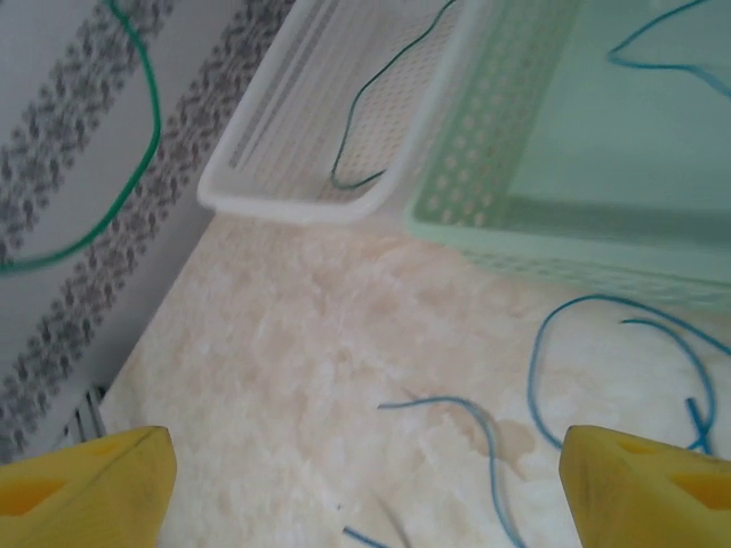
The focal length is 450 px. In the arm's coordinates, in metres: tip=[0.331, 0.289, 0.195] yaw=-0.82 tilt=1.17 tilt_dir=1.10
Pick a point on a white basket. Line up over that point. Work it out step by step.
White basket: pixel (270, 164)
Where the gripper would land: (609, 517)
Gap right in the picture ≈ -0.214 m
Gap up in the picture ≈ 0.331 m
Picture right, in the arm's axes = (cos(yaw), sin(yaw)) = (cos(-0.82), sin(-0.82)) = (0.682, -0.731)
Picture up, in the arm's axes = (-sin(yaw), cos(yaw)) = (0.731, 0.682)
Move = gap right × picture right + gap up × picture up = -0.214 × (0.682, -0.731) + 0.331 × (0.731, 0.682) = (0.096, 0.382) m
New position = tip + move = (0.331, 0.289) + (0.096, 0.382) = (0.427, 0.671) m
Length of the move = √(0.096² + 0.382²) = 0.394 m
Lined up before moving (within 0.02 m)? 0.394 ≥ 0.02, so no
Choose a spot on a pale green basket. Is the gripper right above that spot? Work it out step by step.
Pale green basket: pixel (666, 254)
Where the gripper would land: (609, 517)
Gap right in the picture ≈ 0.065 m
Gap up in the picture ≈ 0.077 m
Picture right, in the arm's axes = (cos(yaw), sin(yaw)) = (cos(-0.82), sin(-0.82)) = (0.682, -0.731)
Picture up, in the arm's axes = (-sin(yaw), cos(yaw)) = (0.731, 0.682)
Move = gap right × picture right + gap up × picture up = 0.065 × (0.682, -0.731) + 0.077 × (0.731, 0.682) = (0.101, 0.005) m
New position = tip + move = (0.331, 0.289) + (0.101, 0.005) = (0.432, 0.294) m
Length of the move = √(0.101² + 0.005²) = 0.101 m
Lined up (within 0.02 m)? 0.101 ≥ 0.02, so no
